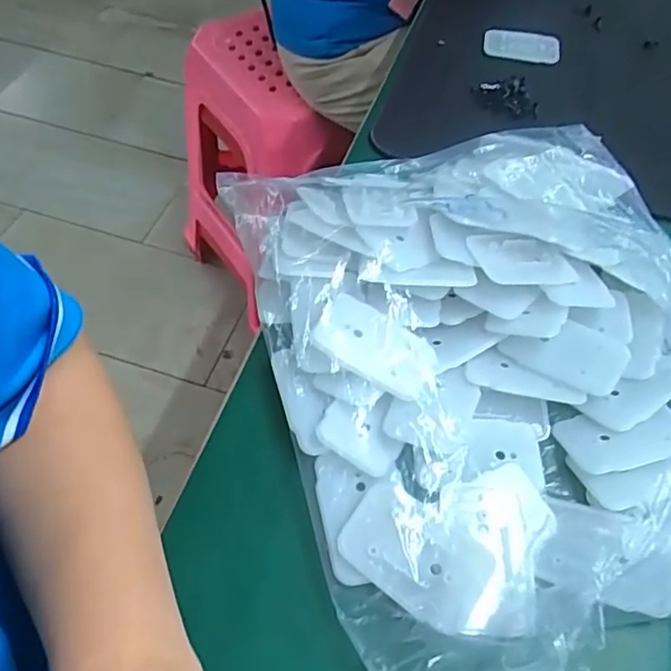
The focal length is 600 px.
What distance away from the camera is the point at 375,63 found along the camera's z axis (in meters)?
0.738

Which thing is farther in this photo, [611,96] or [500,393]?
[611,96]

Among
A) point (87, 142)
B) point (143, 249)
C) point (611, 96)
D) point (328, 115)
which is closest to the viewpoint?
point (611, 96)

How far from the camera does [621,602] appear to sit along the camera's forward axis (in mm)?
282

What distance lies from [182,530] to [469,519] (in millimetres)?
144

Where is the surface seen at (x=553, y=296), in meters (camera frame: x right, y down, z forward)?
(0.131, -0.023, 0.359)

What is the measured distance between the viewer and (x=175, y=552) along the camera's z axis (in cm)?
29.6

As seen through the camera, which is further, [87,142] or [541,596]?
[87,142]

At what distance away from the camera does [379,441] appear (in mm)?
323

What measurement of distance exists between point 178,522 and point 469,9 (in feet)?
1.781

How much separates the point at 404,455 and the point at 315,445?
0.048 metres

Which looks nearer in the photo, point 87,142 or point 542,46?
point 542,46

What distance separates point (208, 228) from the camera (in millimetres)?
1195

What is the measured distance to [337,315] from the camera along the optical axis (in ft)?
1.110

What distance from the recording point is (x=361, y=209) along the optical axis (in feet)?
1.219

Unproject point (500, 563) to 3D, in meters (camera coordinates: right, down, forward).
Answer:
(0.080, 0.111, 0.290)

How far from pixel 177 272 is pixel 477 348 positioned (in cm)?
106.7

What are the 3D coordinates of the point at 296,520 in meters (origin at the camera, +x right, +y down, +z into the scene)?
(-0.020, 0.094, 0.303)

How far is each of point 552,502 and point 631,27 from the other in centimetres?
51.0

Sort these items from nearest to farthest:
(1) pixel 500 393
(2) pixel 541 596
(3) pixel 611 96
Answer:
1. (2) pixel 541 596
2. (1) pixel 500 393
3. (3) pixel 611 96

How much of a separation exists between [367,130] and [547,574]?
1.179 ft

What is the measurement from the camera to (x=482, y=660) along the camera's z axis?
0.265 meters

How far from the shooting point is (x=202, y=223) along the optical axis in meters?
1.196
